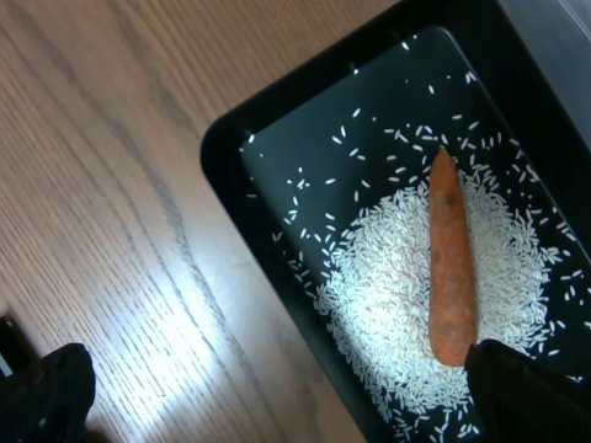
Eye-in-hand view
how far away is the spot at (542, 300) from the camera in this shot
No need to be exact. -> about 26 cm
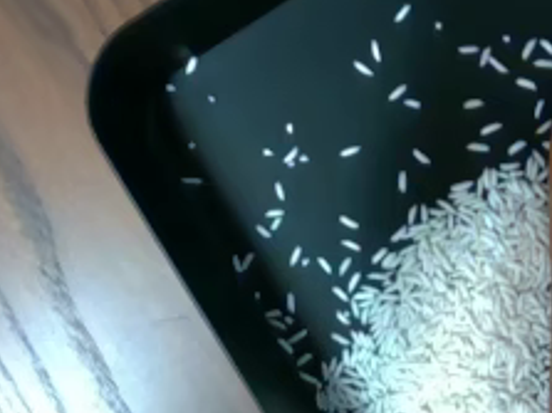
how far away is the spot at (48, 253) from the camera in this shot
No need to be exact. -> about 27 cm
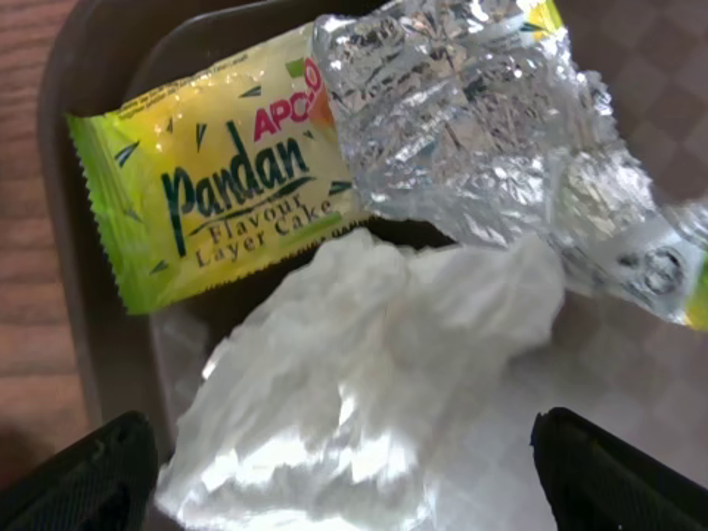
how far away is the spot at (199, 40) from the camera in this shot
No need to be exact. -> about 13 cm
